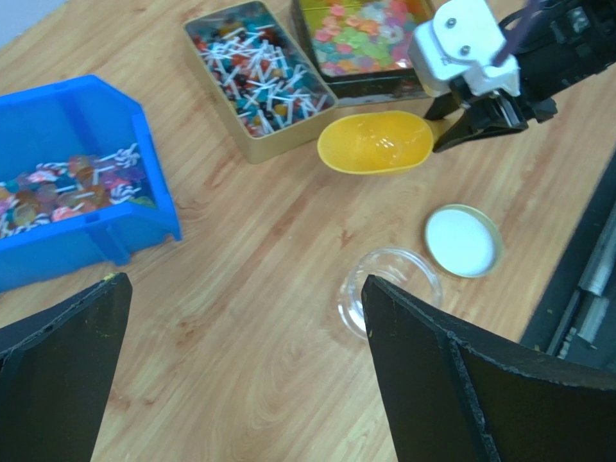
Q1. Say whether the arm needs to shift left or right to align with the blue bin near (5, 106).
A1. Left.

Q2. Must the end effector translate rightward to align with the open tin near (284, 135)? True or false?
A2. True.

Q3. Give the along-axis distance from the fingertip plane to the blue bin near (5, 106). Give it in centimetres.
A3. 25 cm.

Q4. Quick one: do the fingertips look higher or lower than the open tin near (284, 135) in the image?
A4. Lower.

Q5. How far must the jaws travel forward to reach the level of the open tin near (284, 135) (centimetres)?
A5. 30 cm.

